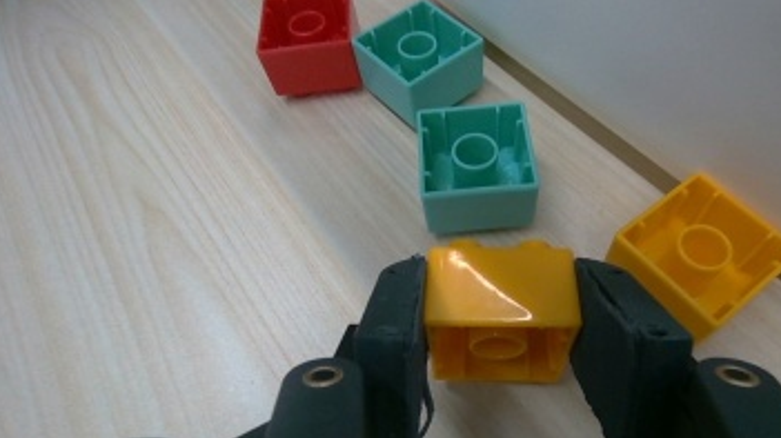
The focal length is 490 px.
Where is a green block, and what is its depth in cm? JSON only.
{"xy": [479, 165], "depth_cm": 13.3}
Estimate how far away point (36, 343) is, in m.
0.137
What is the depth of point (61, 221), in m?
0.158
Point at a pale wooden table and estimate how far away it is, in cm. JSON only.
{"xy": [154, 274], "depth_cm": 14.6}
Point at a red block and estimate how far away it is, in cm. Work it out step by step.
Pixel: (310, 38)
Opposite edges: (259, 47), (350, 47)
Size in the image = 350 - 259 = 91 px
Actual size ≈ 3.2 cm
Depth = focal length × actual size / size in the image = 490 × 3.2 / 91 = 17.2 cm
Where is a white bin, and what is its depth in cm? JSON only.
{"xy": [766, 121], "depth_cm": 10.6}
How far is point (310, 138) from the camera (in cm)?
16.9
